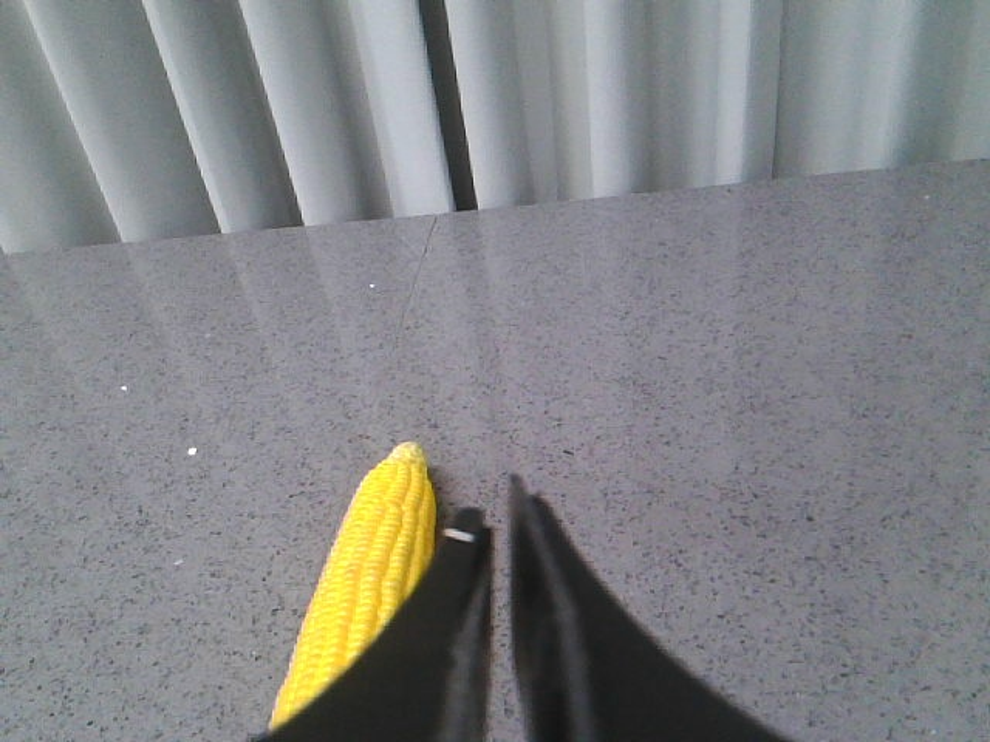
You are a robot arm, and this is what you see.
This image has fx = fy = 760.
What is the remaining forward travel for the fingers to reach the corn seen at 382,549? 17.6 centimeters in the pointing direction.
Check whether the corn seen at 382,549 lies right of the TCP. No
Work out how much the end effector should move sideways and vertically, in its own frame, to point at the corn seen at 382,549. You'd move 5.0 centimeters to the left and 12.1 centimeters down.
